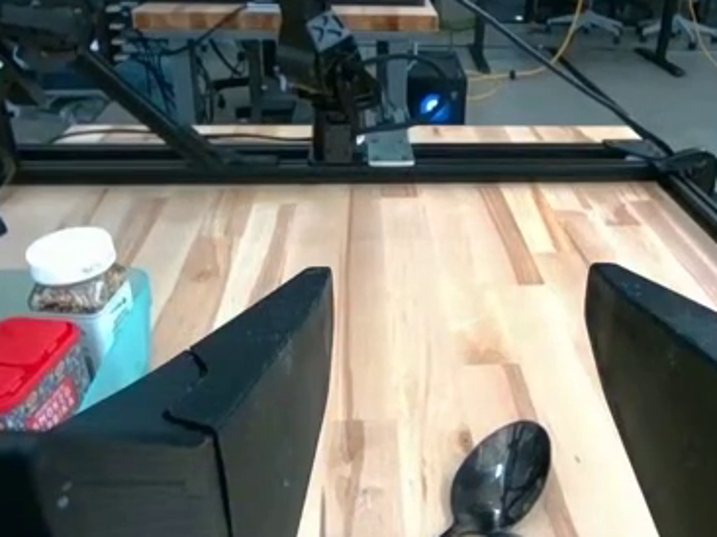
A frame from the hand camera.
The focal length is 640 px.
With the gripper as reference, the spoon sits to the right.
In the wrist camera image, pointing straight at the spoon requires the gripper to move down.
The forward distance from the fingertips along the tool axis to the spoon is 17 cm.
